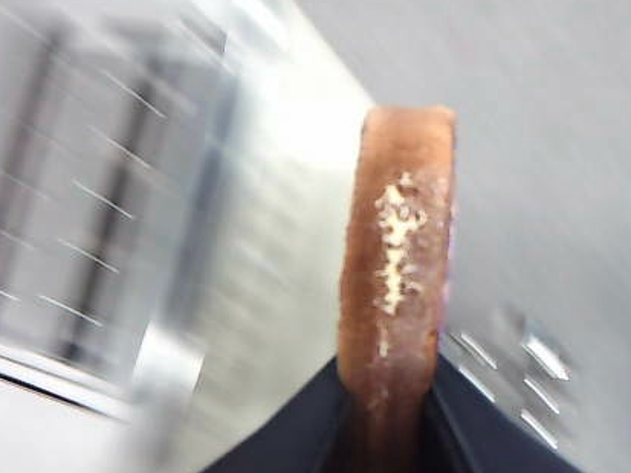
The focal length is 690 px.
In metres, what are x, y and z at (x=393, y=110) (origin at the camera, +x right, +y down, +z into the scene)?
(0.012, -0.020, 0.110)

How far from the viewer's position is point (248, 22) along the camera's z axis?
0.30 m

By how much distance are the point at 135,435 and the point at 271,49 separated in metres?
0.17

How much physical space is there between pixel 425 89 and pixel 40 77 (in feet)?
0.77

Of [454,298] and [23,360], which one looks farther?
[454,298]

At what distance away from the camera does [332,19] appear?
0.51 m

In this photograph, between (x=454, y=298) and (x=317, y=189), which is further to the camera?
(x=454, y=298)

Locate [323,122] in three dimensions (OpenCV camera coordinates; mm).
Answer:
(4, -57, 344)

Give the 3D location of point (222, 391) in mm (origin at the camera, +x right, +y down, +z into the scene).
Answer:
(-40, 67, 306)

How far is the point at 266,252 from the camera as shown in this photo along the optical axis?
1.037 feet

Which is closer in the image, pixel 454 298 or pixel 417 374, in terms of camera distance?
pixel 417 374

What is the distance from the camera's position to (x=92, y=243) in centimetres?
31.0

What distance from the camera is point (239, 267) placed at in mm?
299

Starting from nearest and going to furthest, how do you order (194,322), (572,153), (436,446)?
1. (436,446)
2. (194,322)
3. (572,153)

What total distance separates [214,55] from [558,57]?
23.6 cm

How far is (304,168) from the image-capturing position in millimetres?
334

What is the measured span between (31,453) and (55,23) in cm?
20.0

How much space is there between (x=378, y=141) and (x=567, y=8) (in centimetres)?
38.1

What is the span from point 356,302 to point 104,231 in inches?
8.89

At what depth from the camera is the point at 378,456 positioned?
10.5 centimetres

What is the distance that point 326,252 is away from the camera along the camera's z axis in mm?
367

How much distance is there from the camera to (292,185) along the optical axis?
0.33 meters

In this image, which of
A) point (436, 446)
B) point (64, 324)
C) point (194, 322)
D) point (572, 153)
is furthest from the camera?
point (572, 153)
